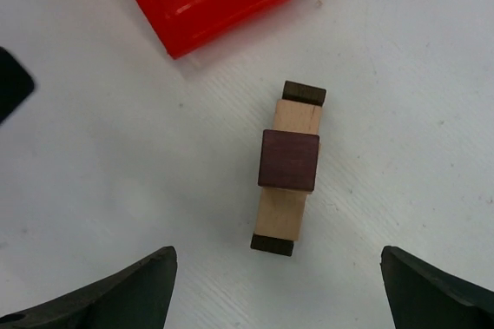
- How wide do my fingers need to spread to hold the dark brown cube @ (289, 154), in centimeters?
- 2.9 cm
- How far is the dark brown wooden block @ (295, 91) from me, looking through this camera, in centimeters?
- 23.3 cm
